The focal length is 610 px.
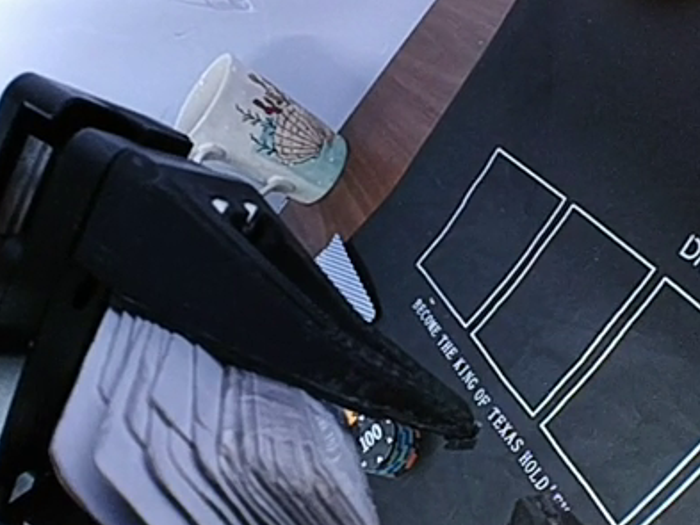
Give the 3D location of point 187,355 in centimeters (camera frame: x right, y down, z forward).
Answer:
(-2.4, 1.4, 8.9)

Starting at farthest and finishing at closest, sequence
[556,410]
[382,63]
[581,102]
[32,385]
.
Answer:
[382,63]
[581,102]
[556,410]
[32,385]

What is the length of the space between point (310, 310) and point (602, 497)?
0.213 metres

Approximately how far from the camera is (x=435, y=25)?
0.521 metres

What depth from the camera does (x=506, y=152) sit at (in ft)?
1.237

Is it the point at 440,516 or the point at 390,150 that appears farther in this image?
the point at 390,150

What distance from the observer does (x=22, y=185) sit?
95mm

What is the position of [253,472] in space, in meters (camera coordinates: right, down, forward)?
(-0.011, 0.025, 0.067)

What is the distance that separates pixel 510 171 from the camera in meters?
0.369

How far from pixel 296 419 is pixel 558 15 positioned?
377 mm

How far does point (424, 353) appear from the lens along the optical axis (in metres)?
0.370

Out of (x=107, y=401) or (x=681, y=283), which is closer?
(x=107, y=401)

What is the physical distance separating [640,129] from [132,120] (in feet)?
0.921

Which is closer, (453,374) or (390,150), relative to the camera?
(453,374)

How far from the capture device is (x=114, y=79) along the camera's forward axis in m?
0.562

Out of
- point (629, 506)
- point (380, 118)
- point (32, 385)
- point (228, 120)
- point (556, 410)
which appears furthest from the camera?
point (380, 118)

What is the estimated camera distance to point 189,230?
9.0 cm

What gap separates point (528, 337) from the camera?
31.4 cm

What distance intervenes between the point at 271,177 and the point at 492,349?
0.270 m

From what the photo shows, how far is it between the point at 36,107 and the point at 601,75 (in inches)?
12.89

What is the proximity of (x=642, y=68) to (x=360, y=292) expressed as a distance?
0.790ft

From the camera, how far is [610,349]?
273mm

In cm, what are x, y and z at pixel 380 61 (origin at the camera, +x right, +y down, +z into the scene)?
(3.2, -20.8, 60.4)
